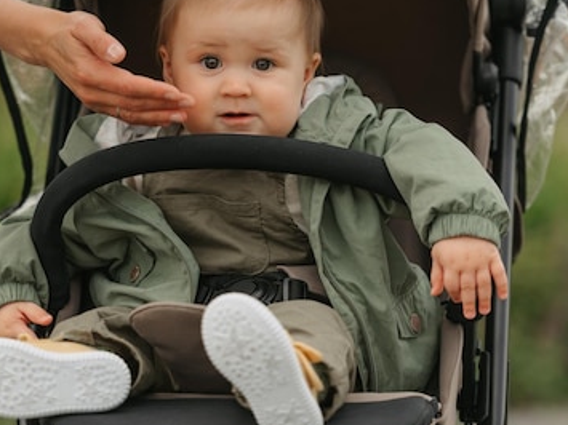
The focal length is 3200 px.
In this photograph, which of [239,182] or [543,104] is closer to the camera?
[239,182]

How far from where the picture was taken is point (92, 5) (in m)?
6.30

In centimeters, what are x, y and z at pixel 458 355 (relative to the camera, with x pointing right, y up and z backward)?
(29, -24, -538)

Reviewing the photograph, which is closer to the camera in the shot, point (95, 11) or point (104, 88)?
point (104, 88)

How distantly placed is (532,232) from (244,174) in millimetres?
6033

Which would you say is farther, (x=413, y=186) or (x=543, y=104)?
(x=543, y=104)

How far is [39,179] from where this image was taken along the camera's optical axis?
7.57 m

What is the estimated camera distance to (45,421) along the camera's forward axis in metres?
4.84

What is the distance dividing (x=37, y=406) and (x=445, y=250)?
2.27 feet

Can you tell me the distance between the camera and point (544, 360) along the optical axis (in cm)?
1091

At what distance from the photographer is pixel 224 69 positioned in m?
5.56

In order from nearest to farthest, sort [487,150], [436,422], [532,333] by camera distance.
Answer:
[436,422], [487,150], [532,333]

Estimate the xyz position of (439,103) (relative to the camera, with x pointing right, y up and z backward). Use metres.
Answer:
(0.32, 0.23, -6.61)

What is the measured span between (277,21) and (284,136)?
0.72ft

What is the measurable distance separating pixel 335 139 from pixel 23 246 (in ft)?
1.91

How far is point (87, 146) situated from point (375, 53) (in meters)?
0.99

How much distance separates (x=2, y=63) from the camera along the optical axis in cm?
663

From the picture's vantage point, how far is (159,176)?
5.72 metres

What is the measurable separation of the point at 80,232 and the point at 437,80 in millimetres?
1255

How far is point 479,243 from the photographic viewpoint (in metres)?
4.97

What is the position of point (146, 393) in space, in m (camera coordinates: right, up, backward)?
(-0.22, -0.29, -5.04)

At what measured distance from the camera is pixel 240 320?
171 inches

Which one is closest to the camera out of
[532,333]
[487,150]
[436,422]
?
[436,422]
